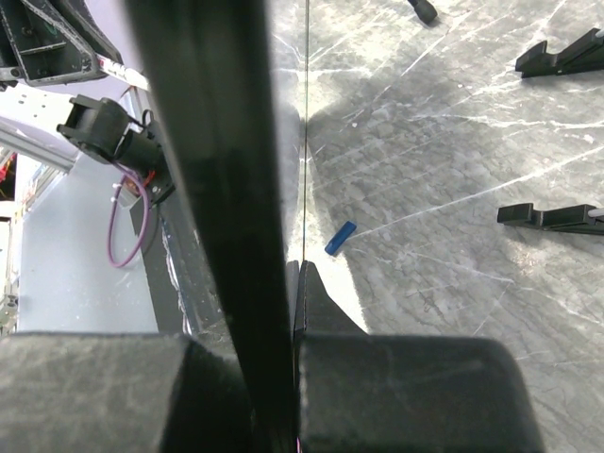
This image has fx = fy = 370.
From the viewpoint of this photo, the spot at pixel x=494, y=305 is 12 in away.
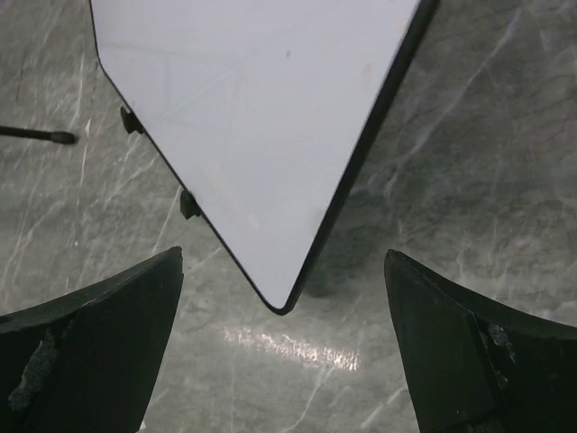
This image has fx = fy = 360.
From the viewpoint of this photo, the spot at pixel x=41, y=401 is 3 in away.
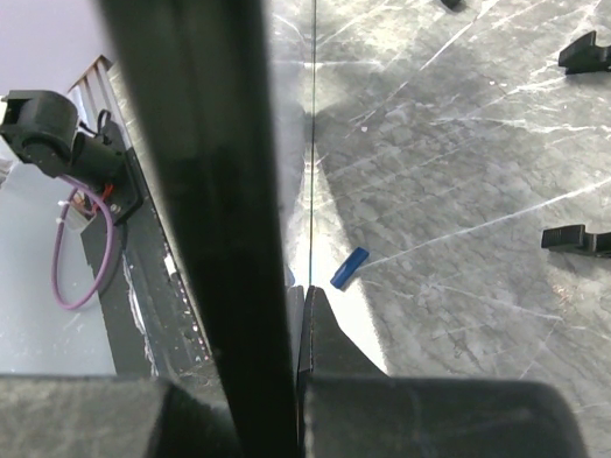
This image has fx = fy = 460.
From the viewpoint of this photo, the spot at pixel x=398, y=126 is 17 in away.
